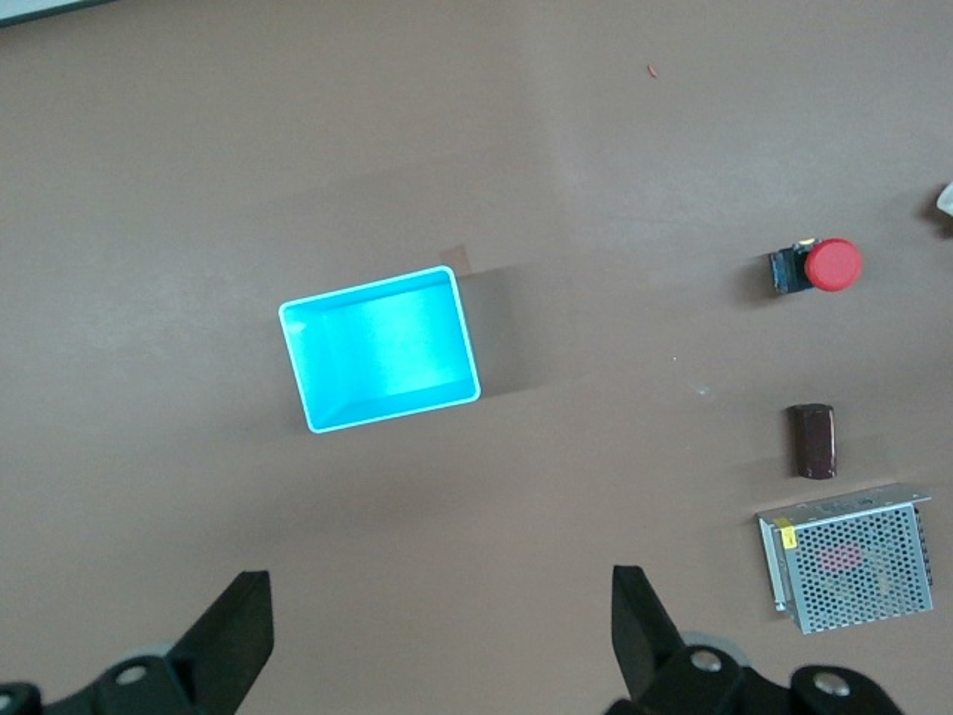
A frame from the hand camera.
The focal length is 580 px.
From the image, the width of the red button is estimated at 4 centimetres.
